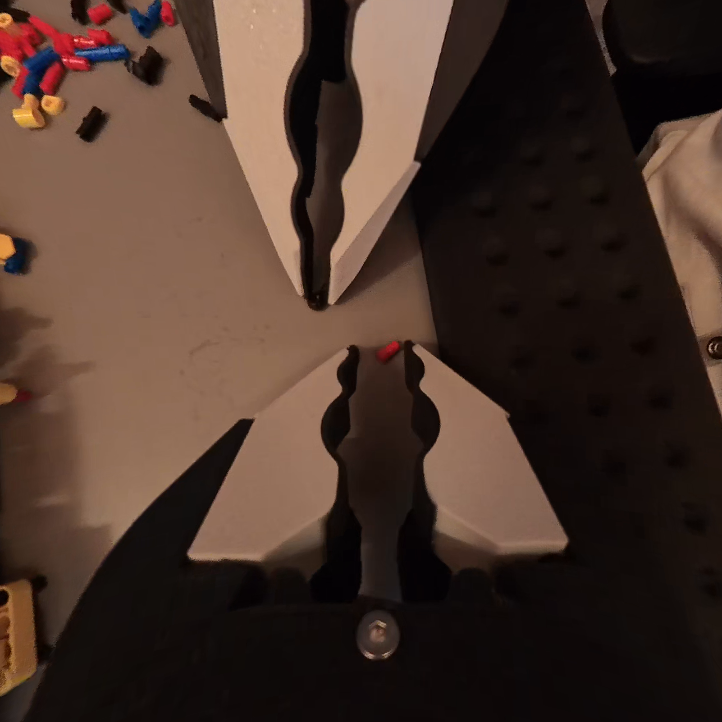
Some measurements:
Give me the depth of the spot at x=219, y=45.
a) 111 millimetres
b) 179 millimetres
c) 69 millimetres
a
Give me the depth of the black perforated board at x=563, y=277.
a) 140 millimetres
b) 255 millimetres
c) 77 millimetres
a
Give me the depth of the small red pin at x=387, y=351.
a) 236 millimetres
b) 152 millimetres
b
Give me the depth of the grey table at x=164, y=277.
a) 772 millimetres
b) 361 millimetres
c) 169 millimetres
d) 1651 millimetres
c
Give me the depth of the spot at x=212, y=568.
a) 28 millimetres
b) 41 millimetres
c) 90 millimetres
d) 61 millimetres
d
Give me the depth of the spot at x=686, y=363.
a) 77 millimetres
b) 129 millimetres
b
